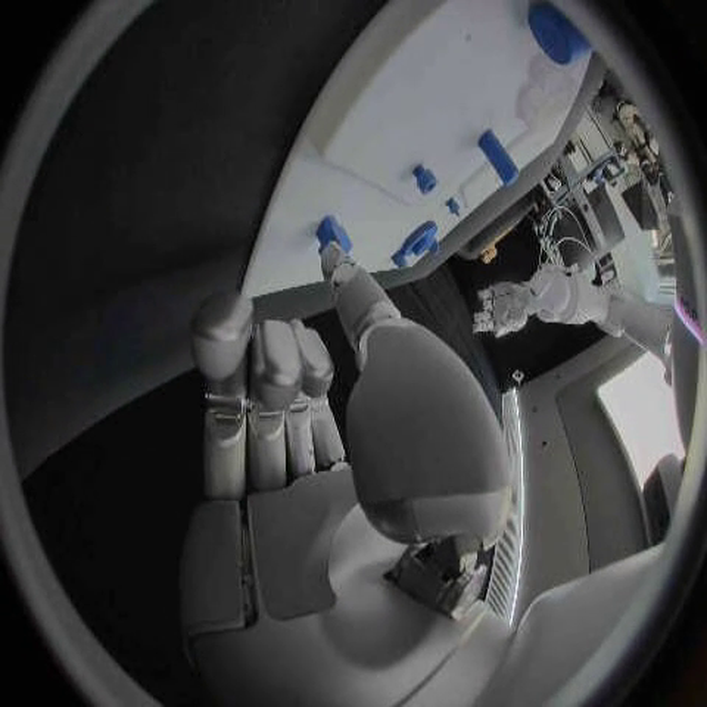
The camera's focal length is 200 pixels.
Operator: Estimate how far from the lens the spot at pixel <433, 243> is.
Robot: 0.310 metres
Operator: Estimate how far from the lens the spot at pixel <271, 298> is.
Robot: 0.194 metres
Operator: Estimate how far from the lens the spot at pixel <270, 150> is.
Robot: 0.073 metres
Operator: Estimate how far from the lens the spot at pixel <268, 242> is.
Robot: 0.118 metres
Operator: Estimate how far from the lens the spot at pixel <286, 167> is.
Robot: 0.082 metres
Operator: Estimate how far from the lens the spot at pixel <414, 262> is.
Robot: 0.422 metres
